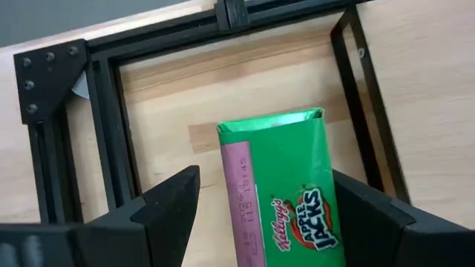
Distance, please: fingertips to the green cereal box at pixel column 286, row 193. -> Approx. 2.9 cm.
